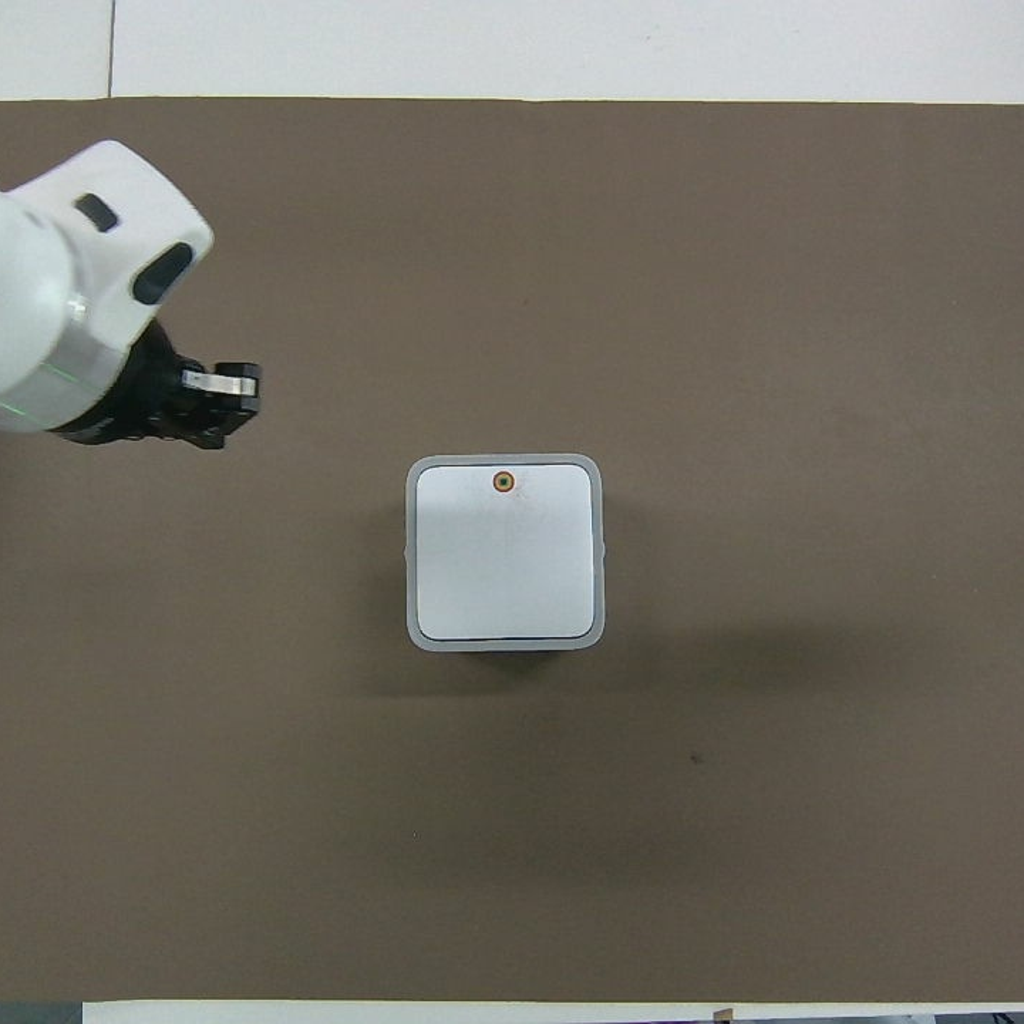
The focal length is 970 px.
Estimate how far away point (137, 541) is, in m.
0.851
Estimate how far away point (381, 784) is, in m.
0.836
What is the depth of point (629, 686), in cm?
84.2
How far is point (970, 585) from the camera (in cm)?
84.8
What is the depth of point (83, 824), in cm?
81.8
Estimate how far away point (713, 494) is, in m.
0.856
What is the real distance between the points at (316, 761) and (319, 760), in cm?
0.3
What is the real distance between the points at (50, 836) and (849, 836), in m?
0.675
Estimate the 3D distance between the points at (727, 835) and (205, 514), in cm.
53.0
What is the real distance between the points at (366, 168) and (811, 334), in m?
0.431
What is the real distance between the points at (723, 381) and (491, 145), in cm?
30.3
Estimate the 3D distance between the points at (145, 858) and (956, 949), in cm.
68.5
